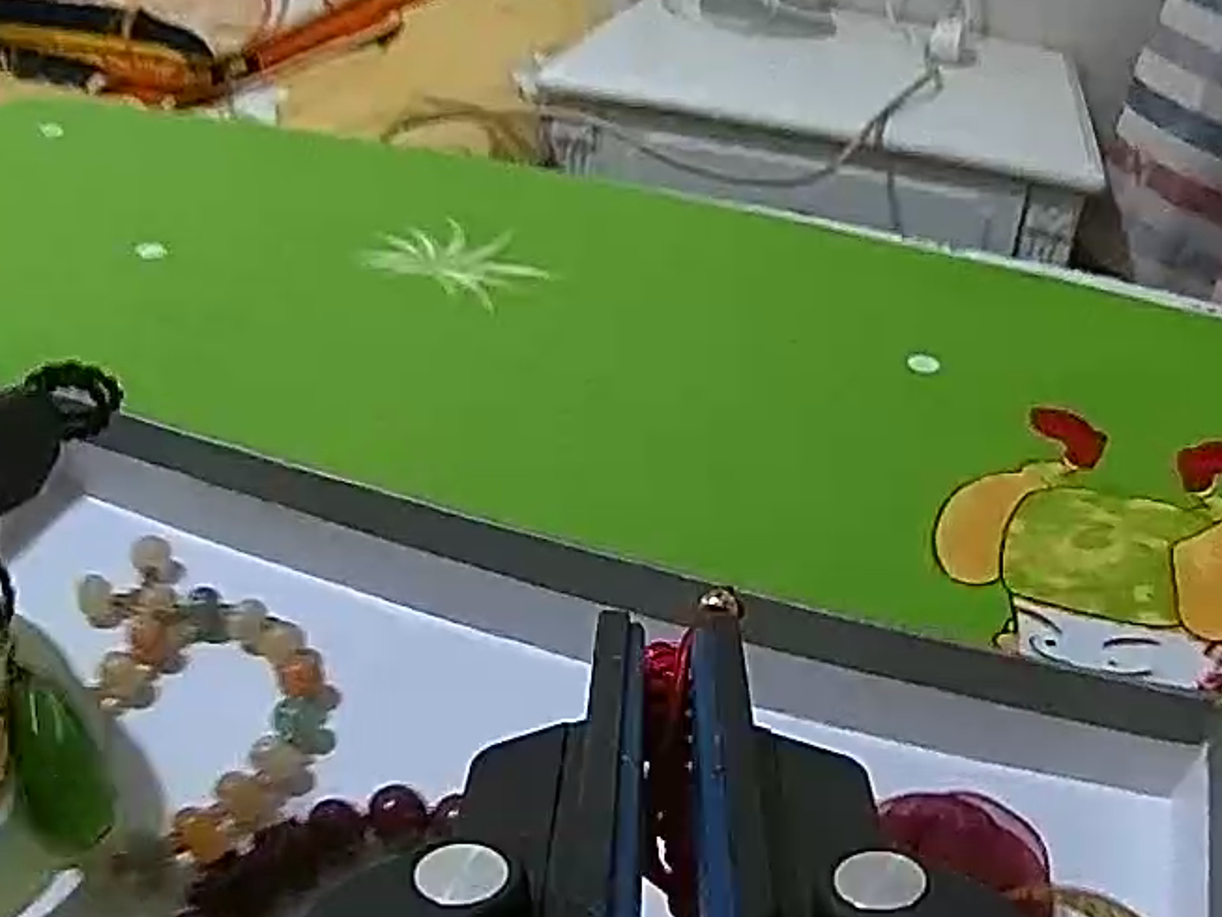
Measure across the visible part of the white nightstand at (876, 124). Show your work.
Physical span ≈ 52.8 cm
Edges: (543, 64), (1101, 166)
Apparent span = sqrt((1101 - 543)^2 + (166 - 64)^2) = 567 px
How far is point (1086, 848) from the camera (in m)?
0.208
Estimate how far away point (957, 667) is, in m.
0.220
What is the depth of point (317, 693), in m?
0.226
